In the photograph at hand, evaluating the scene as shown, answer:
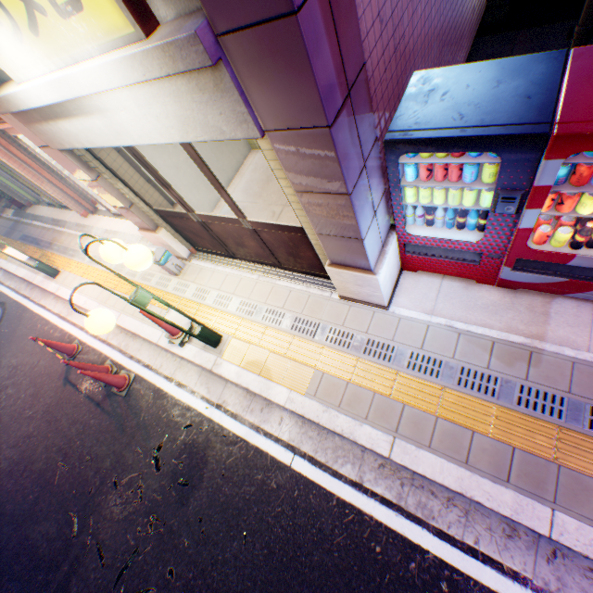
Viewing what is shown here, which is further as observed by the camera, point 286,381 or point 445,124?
point 286,381

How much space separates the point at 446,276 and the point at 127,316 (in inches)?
225

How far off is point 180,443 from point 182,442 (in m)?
0.05

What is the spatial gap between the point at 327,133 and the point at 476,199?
180 centimetres

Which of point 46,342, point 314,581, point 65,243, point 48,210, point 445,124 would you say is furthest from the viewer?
point 48,210

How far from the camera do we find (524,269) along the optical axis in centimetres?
312

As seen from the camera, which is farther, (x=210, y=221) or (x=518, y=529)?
(x=210, y=221)

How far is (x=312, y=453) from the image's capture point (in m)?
3.69

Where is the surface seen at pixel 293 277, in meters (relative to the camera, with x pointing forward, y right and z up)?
(4.77, -0.05, 0.31)

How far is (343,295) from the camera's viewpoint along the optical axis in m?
4.17

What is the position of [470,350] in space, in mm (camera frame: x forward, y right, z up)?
(3389, 1986, -619)

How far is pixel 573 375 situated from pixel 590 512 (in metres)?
1.16

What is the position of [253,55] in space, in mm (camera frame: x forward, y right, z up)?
(1668, -242, 1358)

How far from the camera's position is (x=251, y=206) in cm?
605

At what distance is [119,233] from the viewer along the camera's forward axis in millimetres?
7402

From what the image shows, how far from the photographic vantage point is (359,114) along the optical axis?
7.15ft

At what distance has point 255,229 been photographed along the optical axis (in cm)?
402

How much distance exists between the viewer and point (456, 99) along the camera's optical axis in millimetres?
2367

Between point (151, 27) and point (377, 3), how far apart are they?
168cm

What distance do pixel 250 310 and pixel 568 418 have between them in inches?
157

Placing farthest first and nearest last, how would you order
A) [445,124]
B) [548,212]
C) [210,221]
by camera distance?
[210,221] > [548,212] > [445,124]

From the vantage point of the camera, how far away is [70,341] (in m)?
6.54

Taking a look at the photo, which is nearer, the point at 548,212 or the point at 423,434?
the point at 548,212
